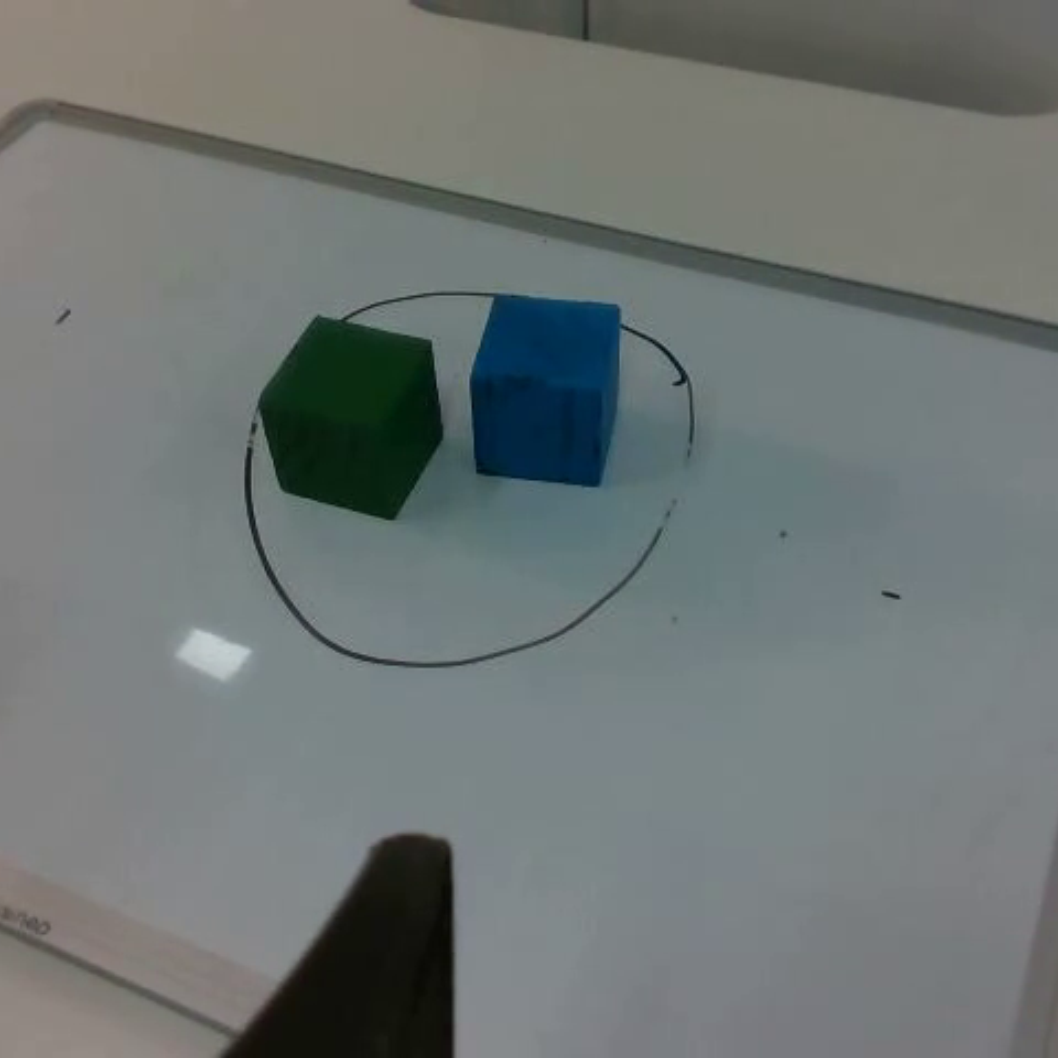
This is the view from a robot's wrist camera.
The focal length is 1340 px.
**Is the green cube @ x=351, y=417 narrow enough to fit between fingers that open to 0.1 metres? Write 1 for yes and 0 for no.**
1

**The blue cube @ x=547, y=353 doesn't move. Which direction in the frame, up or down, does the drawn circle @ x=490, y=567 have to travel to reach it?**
up

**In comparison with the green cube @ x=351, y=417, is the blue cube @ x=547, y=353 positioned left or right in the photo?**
right

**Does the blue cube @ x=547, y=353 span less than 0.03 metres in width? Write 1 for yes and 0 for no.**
0

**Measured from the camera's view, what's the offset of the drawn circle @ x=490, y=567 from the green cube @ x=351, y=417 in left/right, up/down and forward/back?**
right 0.049 metres, down 0.053 metres, forward 0.017 metres

